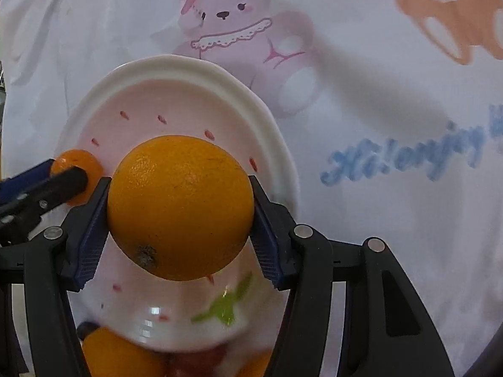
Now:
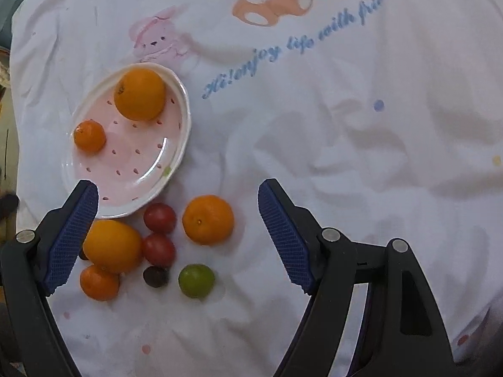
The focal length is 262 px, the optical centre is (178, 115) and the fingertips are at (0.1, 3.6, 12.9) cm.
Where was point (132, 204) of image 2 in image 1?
[156, 335]
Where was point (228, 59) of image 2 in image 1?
[388, 110]
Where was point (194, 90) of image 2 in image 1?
[309, 153]
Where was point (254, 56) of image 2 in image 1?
[447, 136]
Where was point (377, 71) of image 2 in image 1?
out of view
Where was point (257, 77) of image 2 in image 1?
[442, 188]
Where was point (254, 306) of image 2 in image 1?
out of view
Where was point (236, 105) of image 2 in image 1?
[394, 228]
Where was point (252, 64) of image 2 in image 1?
[439, 153]
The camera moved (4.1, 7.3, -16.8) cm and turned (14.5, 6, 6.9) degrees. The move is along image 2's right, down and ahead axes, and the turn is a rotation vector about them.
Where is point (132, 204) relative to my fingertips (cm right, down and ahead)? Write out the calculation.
Match in image 1: (156, 335)
Lens distortion: too large to triangulate
Estimated depth ≈ 24.9 cm
Right of the camera ≈ -4.6 cm
Down from the camera ≈ 9.0 cm
Offset = (right, down, depth) - fingertips = (-4.6, 9.0, 24.9) - (0.1, 3.6, 12.9) = (-4.7, 5.4, 12.0) cm
Between the fingers? no
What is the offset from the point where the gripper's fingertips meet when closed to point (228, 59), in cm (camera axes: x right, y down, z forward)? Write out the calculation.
Match in image 1: (388, 110)
Lens distortion: too large to triangulate
Estimated depth ≈ 27.7 cm
Right of the camera ≈ 5.5 cm
Down from the camera ≈ -6.1 cm
Offset = (right, down, depth) - fingertips = (5.5, -6.1, 27.7) - (0.1, 3.6, 12.9) = (5.4, -9.7, 14.8) cm
Between the fingers? no
